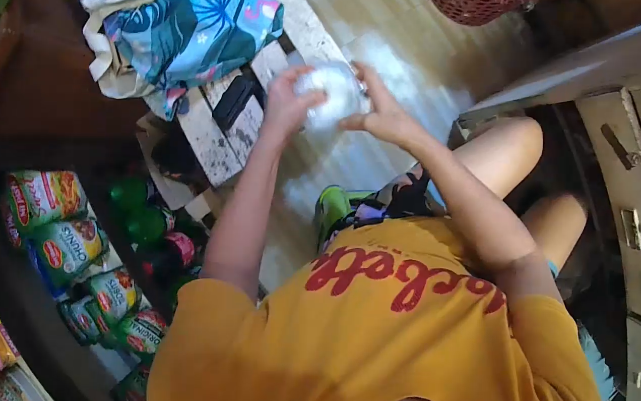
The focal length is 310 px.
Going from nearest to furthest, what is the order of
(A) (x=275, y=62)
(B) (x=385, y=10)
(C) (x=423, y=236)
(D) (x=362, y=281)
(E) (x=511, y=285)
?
(D) (x=362, y=281), (E) (x=511, y=285), (C) (x=423, y=236), (A) (x=275, y=62), (B) (x=385, y=10)

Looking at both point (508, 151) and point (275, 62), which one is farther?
point (275, 62)

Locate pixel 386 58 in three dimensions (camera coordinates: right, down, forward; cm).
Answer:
(19.9, -43.7, 87.0)

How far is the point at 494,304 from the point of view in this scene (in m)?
0.222

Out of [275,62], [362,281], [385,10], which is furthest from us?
[385,10]

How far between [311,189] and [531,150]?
2.130ft

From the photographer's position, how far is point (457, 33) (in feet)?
2.710

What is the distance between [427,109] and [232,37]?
624 mm

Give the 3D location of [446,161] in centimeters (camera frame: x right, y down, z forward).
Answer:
(15.2, -4.6, 35.0)

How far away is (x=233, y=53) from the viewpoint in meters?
0.541

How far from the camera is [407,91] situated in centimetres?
88.6

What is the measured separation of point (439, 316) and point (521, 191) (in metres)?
0.906

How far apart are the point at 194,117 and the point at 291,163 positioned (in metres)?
0.383

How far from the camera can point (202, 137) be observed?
60.7cm

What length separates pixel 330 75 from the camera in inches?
16.85

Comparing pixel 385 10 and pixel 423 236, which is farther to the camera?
pixel 385 10

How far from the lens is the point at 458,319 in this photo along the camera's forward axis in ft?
0.718

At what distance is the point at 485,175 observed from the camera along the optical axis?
0.464 meters

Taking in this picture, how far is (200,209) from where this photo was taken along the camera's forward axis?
2.452ft

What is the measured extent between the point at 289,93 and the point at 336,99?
74 millimetres

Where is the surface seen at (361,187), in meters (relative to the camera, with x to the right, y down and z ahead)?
(0.125, -0.041, 0.941)

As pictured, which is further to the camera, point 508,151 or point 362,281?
point 508,151

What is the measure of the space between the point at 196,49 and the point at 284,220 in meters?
0.612
